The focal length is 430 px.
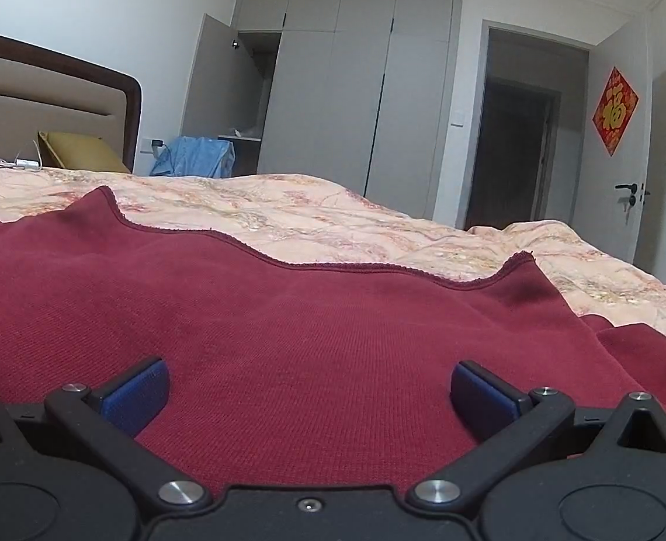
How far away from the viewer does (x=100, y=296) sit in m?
0.16

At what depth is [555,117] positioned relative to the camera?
383.5cm

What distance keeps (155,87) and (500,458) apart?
2985 millimetres

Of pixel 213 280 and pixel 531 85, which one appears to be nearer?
pixel 213 280

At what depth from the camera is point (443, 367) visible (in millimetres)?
170

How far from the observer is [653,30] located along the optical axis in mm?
2166

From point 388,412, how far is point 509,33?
3408 mm

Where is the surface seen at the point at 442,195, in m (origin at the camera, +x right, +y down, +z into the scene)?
(0.759, -0.514, 2.931)

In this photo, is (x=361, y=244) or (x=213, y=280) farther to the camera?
(x=361, y=244)

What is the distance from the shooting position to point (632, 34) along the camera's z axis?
74.00 inches

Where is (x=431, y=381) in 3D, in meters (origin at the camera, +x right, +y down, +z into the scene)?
(0.037, 0.041, 0.156)

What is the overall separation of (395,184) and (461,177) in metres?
0.47

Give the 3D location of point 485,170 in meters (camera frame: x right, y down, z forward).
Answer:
(1.512, -0.969, 4.052)

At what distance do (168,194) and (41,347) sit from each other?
80.8 centimetres

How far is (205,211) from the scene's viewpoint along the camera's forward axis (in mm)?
637

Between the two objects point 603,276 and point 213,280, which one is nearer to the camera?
point 213,280

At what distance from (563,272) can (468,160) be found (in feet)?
7.98

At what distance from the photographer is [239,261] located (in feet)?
0.99

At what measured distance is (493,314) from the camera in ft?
0.90

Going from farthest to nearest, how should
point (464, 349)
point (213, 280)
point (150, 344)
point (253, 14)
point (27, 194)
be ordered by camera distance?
point (253, 14)
point (27, 194)
point (213, 280)
point (464, 349)
point (150, 344)

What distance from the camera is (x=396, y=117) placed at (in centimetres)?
291.5

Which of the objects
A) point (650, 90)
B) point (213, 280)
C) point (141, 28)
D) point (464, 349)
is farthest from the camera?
point (141, 28)

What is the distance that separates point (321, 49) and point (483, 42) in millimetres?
1200
